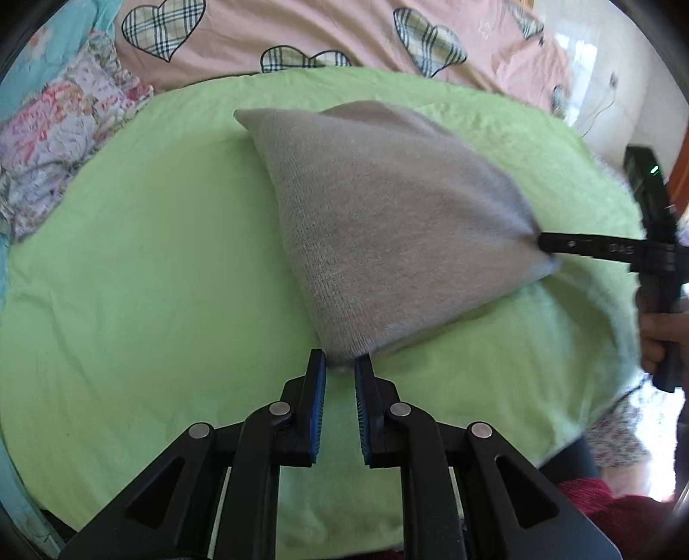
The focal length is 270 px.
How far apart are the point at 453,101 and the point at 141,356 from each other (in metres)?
0.683

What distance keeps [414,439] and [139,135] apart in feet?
1.771

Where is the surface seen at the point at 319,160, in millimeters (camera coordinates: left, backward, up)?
(14, -168, 88)

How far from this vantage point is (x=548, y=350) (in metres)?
0.171

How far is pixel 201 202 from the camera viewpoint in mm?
220

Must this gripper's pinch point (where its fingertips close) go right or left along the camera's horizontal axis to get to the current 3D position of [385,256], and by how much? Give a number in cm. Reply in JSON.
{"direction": "right", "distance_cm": 2.6}

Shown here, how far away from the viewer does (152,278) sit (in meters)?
0.175

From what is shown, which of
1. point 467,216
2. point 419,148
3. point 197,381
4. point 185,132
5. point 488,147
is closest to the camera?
point 197,381

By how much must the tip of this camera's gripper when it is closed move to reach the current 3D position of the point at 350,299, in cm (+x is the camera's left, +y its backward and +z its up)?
(-0.6, -0.7, 3.0)

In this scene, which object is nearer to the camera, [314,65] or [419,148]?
[419,148]

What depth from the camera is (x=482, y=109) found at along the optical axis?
45.1 centimetres

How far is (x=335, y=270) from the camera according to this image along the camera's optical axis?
0.143 meters

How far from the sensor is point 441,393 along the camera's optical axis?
0.490 feet

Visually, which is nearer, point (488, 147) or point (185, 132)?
point (185, 132)

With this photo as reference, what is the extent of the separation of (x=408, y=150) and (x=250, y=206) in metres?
0.145

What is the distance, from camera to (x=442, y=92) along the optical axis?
0.458 metres

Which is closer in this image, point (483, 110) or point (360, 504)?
point (360, 504)

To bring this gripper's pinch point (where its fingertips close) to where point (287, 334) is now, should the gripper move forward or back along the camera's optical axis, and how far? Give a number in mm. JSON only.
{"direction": "forward", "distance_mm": 30}

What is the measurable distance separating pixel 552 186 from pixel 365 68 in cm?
45.9

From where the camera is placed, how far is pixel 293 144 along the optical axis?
17.6cm

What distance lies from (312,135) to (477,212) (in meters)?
0.140

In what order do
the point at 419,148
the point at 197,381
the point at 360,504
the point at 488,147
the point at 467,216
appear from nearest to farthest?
the point at 360,504
the point at 197,381
the point at 467,216
the point at 419,148
the point at 488,147

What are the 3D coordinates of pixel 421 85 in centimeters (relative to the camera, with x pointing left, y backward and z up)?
(-18.6, -45.3, 46.5)

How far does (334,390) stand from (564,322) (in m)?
0.221

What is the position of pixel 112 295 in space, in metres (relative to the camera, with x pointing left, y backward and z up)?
(0.190, -0.162, -0.005)

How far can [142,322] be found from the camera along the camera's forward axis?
15.6 cm

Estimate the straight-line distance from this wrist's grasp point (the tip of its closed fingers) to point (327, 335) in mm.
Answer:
13
